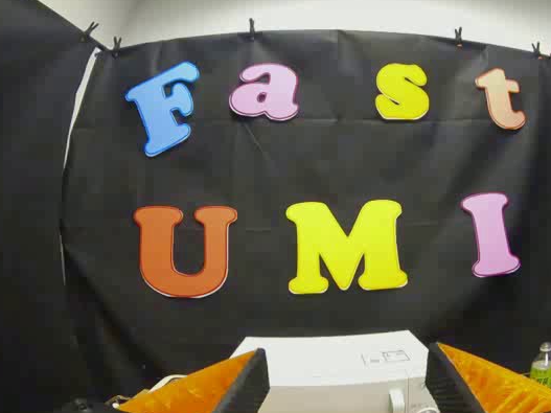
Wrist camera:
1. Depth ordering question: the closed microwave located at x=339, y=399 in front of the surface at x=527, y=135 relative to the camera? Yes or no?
yes
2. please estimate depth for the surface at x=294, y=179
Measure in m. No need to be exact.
0.94
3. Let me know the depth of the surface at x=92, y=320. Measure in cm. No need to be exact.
86
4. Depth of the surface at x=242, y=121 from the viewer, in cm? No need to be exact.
98
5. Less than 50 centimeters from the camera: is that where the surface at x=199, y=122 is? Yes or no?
no
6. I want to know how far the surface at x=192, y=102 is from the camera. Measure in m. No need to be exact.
0.99
